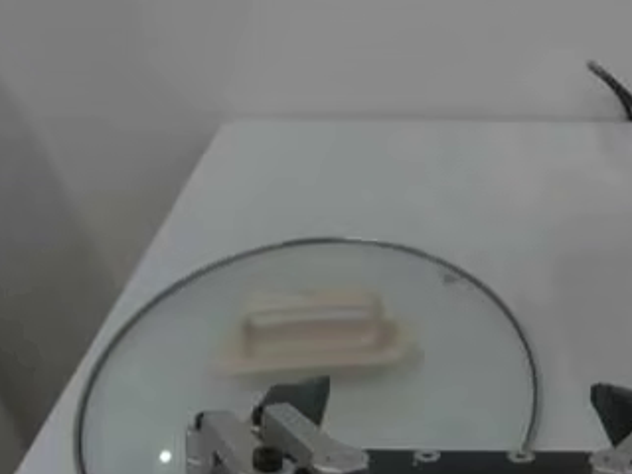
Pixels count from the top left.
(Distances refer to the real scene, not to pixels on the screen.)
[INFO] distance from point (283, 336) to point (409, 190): 240mm.
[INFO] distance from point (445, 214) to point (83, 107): 416mm.
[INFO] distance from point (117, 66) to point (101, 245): 238mm.
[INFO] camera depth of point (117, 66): 708mm.
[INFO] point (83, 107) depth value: 739mm.
